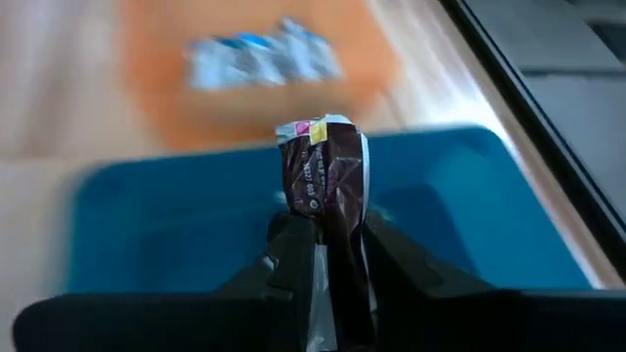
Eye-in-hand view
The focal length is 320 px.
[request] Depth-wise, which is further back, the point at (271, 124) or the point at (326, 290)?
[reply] That's the point at (271, 124).
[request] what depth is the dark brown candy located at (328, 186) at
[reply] Approximately 0.10 m.
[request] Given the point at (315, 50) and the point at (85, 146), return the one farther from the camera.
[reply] Probably the point at (315, 50).
